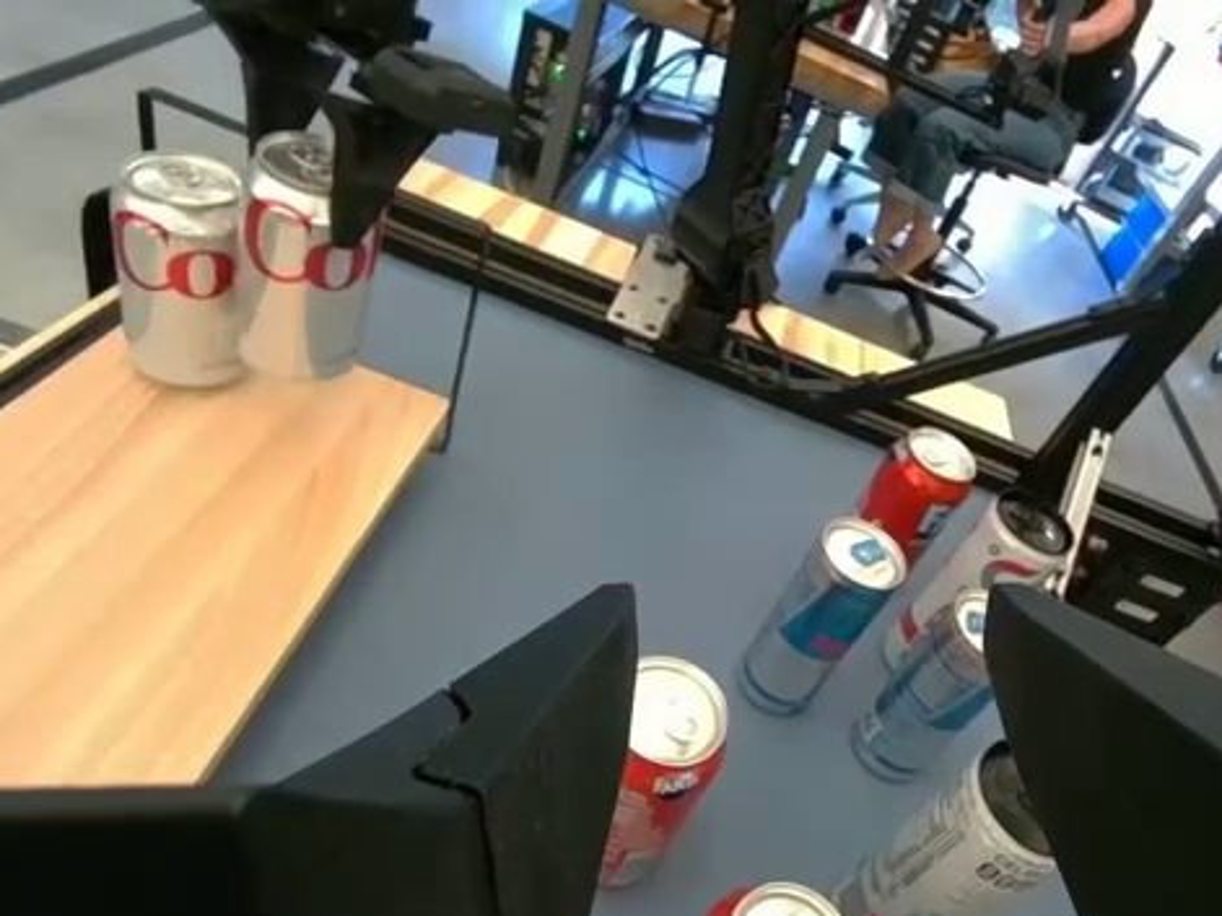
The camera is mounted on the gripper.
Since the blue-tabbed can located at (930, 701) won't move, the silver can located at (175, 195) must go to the right in the image to meet it.
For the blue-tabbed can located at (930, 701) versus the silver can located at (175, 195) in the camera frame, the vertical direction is down.
